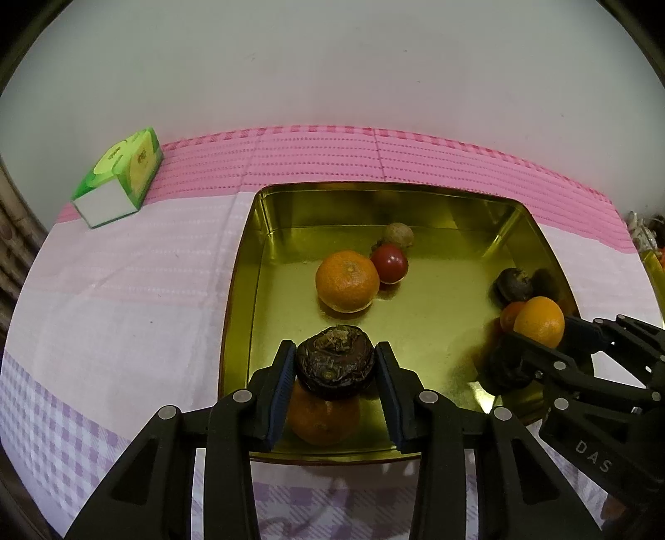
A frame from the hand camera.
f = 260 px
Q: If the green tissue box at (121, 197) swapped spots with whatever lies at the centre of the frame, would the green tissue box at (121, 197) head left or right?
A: Right
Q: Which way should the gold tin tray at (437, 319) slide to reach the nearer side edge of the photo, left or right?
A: Right
